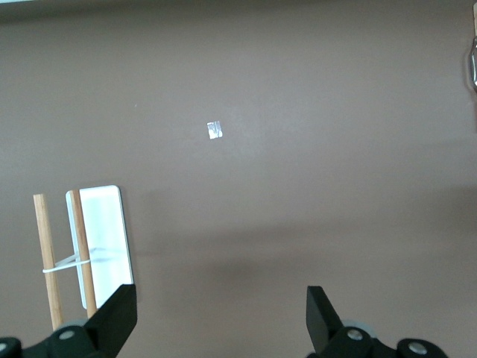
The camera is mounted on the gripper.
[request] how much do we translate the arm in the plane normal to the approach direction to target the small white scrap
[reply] left by 0.042 m; up by 0.133 m
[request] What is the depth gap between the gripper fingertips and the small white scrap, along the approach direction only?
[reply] roughly 0.409 m
